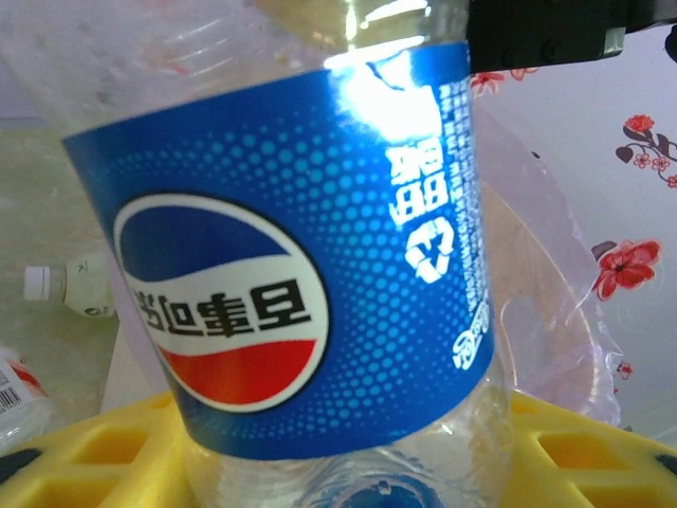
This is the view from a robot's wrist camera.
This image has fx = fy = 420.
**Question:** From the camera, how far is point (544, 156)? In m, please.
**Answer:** The camera is 0.638 m from point (544, 156).

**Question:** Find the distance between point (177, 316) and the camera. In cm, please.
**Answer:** The depth is 5.3 cm.

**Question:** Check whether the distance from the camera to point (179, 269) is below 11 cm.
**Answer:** Yep.

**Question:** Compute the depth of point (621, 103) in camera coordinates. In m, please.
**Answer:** Point (621, 103) sits about 0.568 m away.

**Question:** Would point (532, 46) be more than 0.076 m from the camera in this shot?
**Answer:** Yep.

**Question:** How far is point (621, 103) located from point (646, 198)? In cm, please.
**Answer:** Looks like 13.8 cm.

